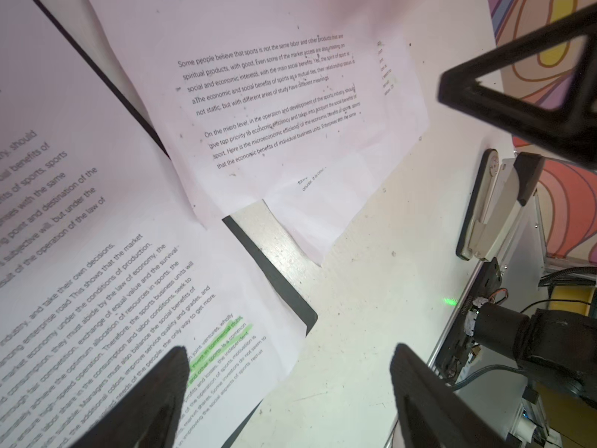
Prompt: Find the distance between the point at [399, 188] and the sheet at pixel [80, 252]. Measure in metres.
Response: 0.275

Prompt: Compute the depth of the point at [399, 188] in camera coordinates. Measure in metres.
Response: 0.277

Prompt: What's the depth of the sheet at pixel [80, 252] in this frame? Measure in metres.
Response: 0.126

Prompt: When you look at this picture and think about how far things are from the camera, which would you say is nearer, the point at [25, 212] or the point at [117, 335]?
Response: point at [25, 212]

